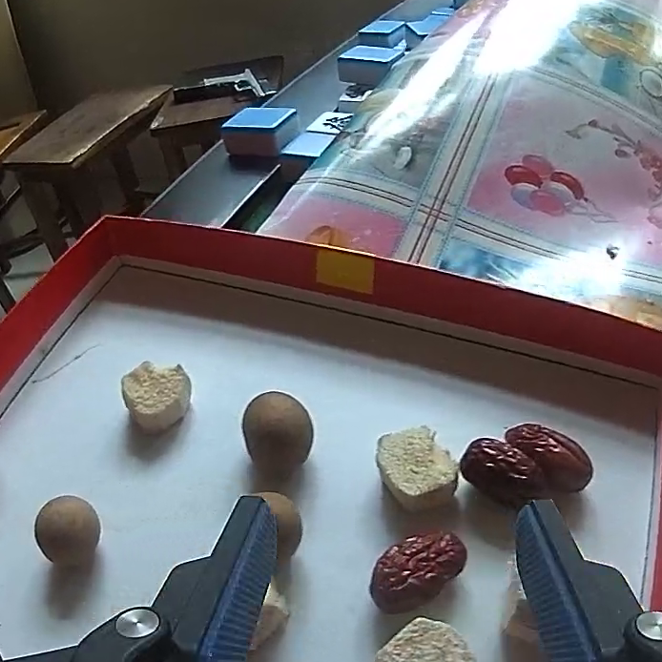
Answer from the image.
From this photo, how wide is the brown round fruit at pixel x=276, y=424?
2.2 cm
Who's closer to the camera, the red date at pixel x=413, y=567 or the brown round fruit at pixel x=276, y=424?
the red date
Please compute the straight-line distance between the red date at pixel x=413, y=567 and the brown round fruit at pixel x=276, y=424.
6.2 cm
